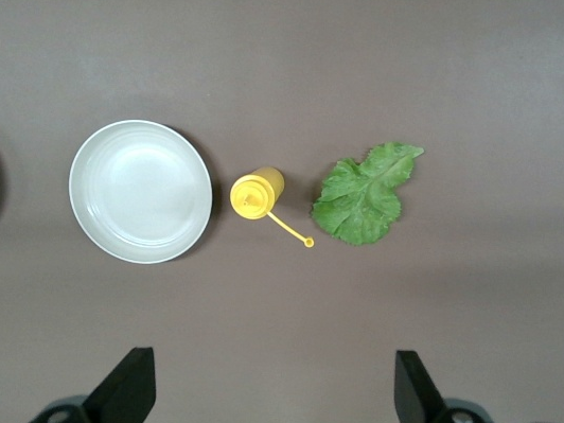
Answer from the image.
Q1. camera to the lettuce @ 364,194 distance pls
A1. 561 millimetres.

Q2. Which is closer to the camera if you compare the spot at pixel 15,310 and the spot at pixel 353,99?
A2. The spot at pixel 353,99.

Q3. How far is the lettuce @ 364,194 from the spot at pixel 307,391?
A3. 320 millimetres.

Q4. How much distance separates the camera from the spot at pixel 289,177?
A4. 575 millimetres.

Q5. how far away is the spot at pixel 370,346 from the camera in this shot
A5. 610 millimetres.

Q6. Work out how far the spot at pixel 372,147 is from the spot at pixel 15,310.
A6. 593 millimetres.

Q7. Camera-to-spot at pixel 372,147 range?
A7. 556 millimetres.

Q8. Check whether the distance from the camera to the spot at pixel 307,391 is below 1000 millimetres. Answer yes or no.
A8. Yes.

